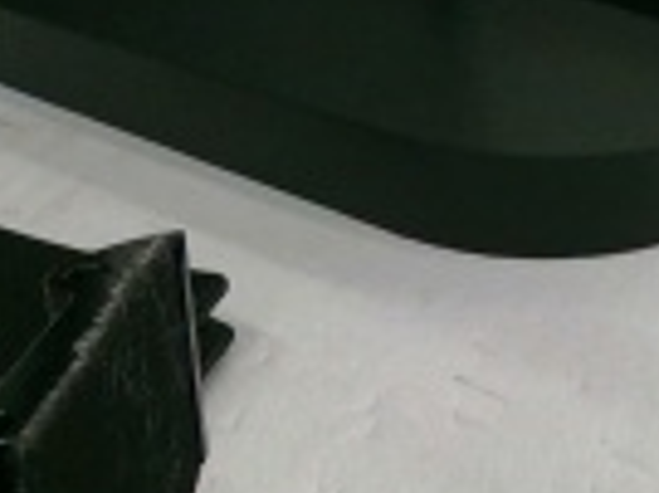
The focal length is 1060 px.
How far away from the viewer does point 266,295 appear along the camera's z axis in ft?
0.837

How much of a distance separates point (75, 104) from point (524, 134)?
0.130 metres

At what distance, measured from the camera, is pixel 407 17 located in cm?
35.6

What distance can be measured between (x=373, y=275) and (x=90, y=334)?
0.171 m

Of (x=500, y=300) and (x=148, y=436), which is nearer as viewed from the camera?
(x=148, y=436)

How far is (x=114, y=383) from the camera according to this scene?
9.0cm

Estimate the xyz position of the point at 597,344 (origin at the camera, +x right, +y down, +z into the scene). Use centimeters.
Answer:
(6.0, 2.2, 23.0)

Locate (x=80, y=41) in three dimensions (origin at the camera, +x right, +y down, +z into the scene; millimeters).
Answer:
(-66, -54, 301)

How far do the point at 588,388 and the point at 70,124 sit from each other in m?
0.177

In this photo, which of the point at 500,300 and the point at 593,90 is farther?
the point at 593,90

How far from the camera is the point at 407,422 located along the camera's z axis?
0.219 meters

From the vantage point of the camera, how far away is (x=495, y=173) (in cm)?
24.2

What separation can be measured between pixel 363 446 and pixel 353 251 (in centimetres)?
6.3

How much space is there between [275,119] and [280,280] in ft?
0.134

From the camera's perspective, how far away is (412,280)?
0.254m

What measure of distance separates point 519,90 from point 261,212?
0.089 meters

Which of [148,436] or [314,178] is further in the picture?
[314,178]

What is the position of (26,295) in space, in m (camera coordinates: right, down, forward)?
(-0.065, 0.011, 0.239)

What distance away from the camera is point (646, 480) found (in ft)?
0.654

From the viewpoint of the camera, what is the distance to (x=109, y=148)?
310 millimetres

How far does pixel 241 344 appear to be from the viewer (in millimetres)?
243

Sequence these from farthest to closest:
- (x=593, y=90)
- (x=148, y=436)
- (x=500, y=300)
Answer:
(x=593, y=90) > (x=500, y=300) > (x=148, y=436)

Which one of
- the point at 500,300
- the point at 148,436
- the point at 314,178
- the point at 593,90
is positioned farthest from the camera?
the point at 593,90
